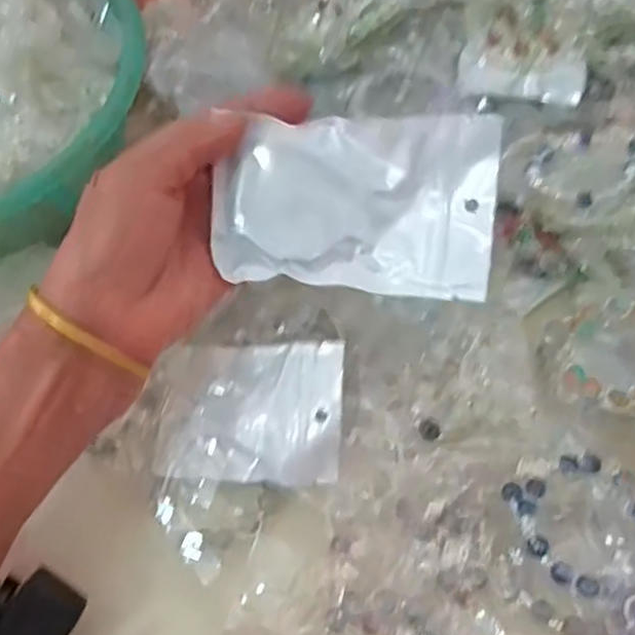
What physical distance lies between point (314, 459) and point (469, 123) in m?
0.163

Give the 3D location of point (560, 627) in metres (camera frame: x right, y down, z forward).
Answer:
(0.107, 0.137, 0.298)

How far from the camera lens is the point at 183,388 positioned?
337mm

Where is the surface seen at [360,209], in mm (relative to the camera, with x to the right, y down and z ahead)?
(19, -48, 296)

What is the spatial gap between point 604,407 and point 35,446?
257mm

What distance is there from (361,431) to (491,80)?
236 millimetres

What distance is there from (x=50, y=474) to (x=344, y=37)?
0.308 m

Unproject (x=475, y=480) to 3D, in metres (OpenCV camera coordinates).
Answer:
(0.074, 0.077, 0.318)

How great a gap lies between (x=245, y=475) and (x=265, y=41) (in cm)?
28.1

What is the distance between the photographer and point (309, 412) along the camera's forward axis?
0.316 meters

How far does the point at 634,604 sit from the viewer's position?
28.7 centimetres

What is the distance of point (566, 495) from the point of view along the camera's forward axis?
12.46 inches

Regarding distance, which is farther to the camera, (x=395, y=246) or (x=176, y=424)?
(x=176, y=424)

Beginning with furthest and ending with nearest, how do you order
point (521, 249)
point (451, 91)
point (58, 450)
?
point (451, 91) → point (521, 249) → point (58, 450)

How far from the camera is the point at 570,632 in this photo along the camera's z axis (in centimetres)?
29.6

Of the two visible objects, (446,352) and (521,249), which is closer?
(446,352)

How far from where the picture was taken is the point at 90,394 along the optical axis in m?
0.279

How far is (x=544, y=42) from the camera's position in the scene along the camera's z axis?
0.417 m

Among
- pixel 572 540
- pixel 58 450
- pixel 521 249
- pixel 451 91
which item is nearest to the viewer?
pixel 58 450

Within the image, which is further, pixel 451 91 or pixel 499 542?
pixel 451 91

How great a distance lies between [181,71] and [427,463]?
294mm

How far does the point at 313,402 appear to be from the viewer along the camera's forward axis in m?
0.316

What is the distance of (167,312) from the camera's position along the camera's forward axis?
290mm
